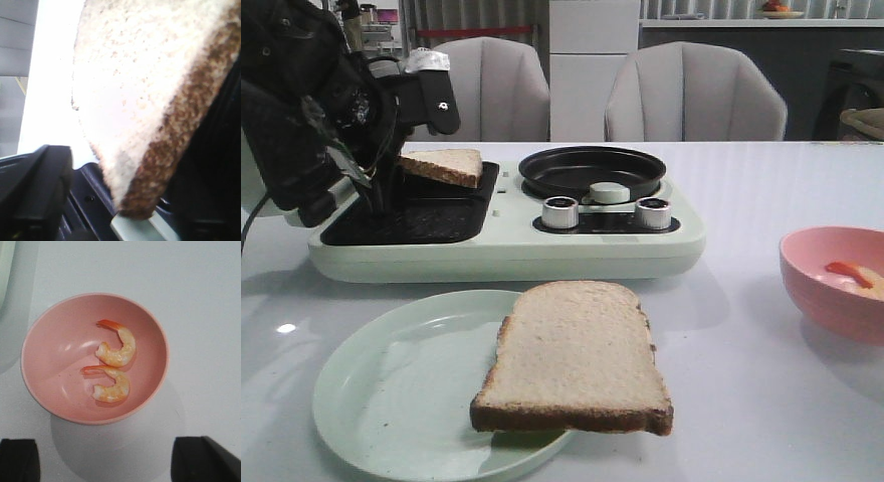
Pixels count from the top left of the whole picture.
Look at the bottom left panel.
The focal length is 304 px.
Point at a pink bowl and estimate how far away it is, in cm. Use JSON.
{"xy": [47, 379], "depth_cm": 30.5}
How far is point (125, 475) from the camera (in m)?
0.287
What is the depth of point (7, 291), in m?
0.389
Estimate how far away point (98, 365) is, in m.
0.325
